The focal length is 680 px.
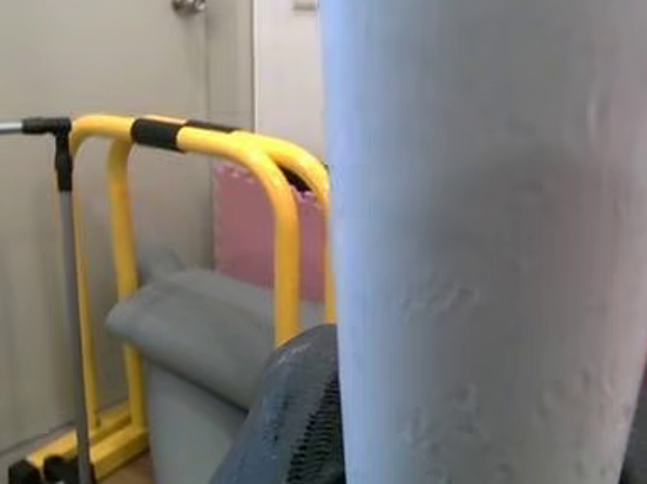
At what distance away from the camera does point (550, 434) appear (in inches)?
2.32

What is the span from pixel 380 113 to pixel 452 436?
0.029 meters

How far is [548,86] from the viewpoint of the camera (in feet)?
0.154

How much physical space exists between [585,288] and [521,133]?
1.4cm

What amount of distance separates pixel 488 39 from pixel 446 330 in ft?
0.078

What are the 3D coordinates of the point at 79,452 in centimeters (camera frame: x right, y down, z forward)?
(-40.9, 35.6, 118.2)

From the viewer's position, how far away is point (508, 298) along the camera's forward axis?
54mm

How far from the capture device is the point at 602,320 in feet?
0.181

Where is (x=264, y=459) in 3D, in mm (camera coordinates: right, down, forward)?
(-6, 21, 67)

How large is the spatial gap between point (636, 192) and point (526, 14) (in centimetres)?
1.6

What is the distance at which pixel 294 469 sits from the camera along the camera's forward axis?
0.215ft

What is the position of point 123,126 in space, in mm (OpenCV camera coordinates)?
(-314, -182, 1100)

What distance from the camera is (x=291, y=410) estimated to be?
70 mm

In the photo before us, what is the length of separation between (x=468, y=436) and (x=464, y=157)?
2.5 cm

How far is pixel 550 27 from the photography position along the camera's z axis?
4.5 cm

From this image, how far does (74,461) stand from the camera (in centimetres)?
130.8

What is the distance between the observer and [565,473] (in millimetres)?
60
